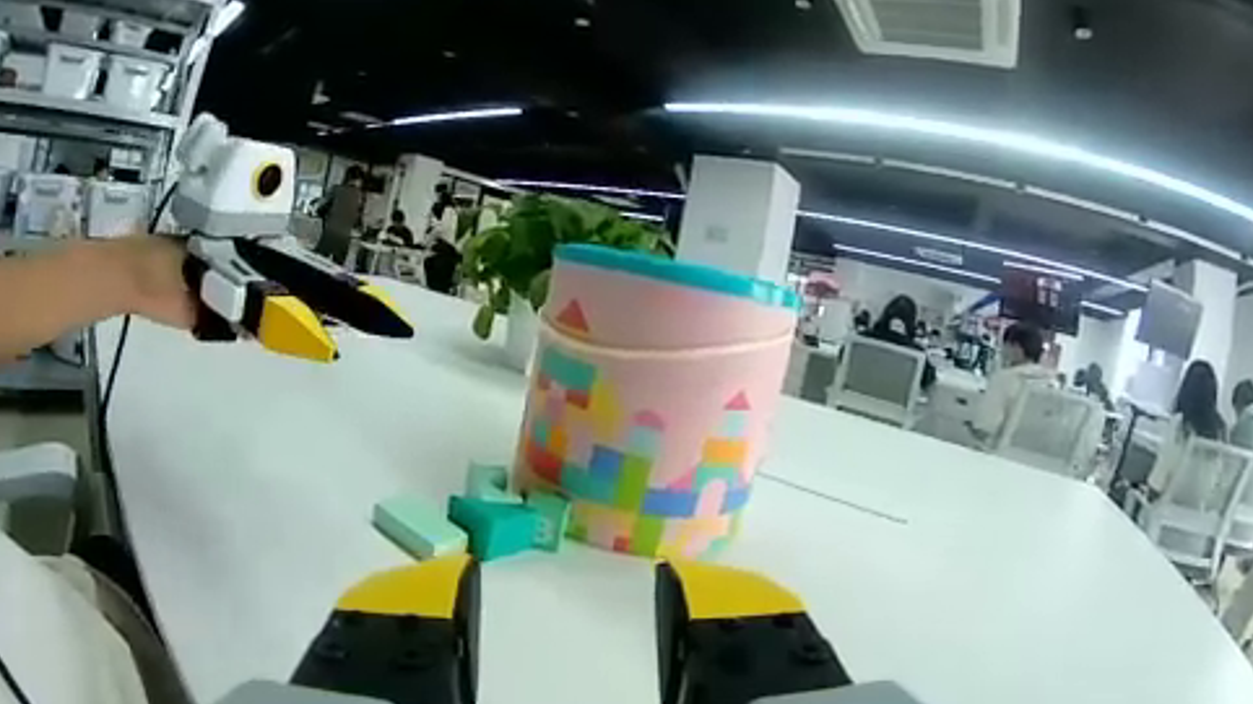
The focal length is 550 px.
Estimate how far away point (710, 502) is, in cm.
35.6
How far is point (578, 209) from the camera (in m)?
0.791
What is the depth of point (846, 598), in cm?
30.9
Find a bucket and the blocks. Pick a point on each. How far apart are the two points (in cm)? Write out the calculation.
Bucket: at (661, 435), depth ≈ 34.4 cm
Blocks: at (479, 523), depth ≈ 31.9 cm
Offset in the image plane ≈ 12.7 cm
Depth offset = 34.4 − 31.9 = 2.5 cm
Straight-line distance = √(offset in the image plane² + depth offset²) = √(12.7² + 2.5²) = 12.9 cm
